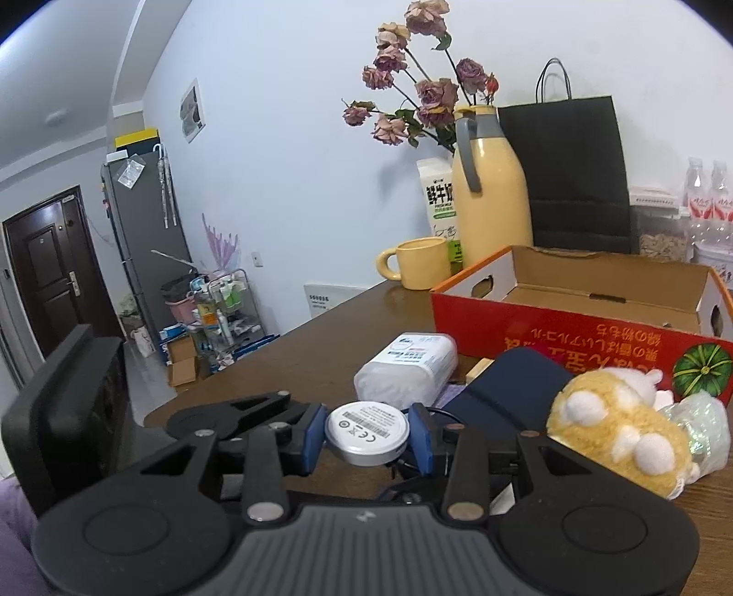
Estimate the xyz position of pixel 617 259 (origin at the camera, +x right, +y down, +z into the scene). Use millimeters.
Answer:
(344, -98, 367)

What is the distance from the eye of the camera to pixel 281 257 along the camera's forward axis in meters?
1.52

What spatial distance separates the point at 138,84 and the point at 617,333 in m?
3.53

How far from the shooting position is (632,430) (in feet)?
0.43

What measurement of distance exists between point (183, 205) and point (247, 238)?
3.174 ft

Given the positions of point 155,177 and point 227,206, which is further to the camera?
point 155,177

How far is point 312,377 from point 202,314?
1.75 metres

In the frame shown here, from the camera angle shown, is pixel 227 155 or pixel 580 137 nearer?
pixel 580 137

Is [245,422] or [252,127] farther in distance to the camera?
[252,127]

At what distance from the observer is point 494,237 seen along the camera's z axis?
1.750 feet

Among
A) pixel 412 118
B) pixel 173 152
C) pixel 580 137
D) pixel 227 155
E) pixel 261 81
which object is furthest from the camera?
pixel 173 152

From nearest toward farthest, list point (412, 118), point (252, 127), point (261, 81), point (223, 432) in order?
point (223, 432) < point (412, 118) < point (261, 81) < point (252, 127)

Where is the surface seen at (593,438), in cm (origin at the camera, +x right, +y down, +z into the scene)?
(12.1, 5.7, 14.6)

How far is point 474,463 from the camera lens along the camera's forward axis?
0.242 ft

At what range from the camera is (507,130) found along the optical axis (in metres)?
0.56

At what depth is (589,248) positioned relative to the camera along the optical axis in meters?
0.53

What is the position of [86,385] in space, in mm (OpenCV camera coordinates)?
(-86, 17, 77)

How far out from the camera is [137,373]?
248.1 cm

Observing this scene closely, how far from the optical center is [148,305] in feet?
7.36

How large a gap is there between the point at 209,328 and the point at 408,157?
1565 millimetres

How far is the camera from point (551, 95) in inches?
20.42

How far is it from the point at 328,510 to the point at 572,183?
0.67m

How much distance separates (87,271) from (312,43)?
3.27 meters
